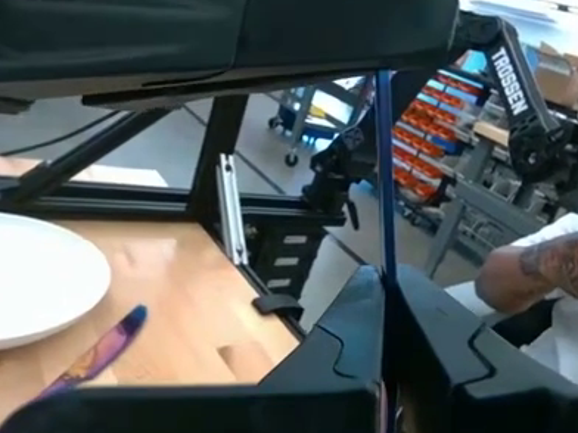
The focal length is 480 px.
<question>Report the depth value at point (257, 205). Reply in plain English.</question>
<answer>In camera coordinates, point (257, 205) has a depth of 76.8 cm.</answer>
<question>Depth of point (426, 299) from the viewer? Reply in plain English.</question>
<answer>Looking through the camera, point (426, 299) is about 8.1 cm away.</answer>
<question>Which is farther away in this picture, point (460, 432) or point (301, 239)? Reply in plain English.</question>
<answer>Ranking point (460, 432) and point (301, 239) by depth, the farther comes out as point (301, 239).</answer>
<question>what depth is point (326, 165) at
Reply in plain English.</question>
<answer>Point (326, 165) sits 80.9 cm from the camera.</answer>
